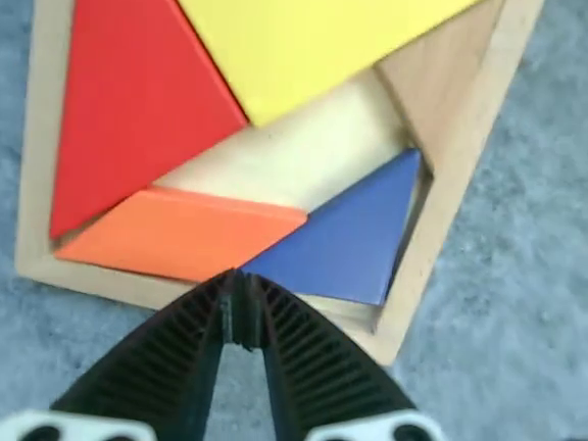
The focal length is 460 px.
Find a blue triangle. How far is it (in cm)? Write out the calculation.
Pixel: (339, 256)
Edge pixels: (325, 203), (388, 284)
Size in pixels = √((388 − 325)² + (284 − 203)²) = 103 px
True size ≈ 3.1 cm
Depth = focal length × true size / size in pixels = 460 × 3.1 / 103 = 13.8 cm
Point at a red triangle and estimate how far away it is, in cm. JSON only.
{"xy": [149, 101], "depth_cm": 12.1}
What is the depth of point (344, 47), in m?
0.115
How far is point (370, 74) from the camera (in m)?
0.123
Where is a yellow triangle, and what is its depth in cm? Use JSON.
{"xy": [289, 22], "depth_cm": 11.4}
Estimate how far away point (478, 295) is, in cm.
14.4
